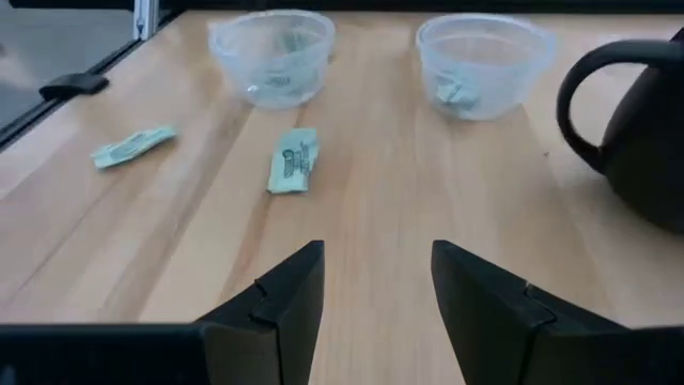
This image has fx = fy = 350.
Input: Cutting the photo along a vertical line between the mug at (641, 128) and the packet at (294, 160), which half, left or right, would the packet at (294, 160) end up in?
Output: Left
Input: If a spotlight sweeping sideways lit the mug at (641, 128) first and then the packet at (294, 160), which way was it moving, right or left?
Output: Left
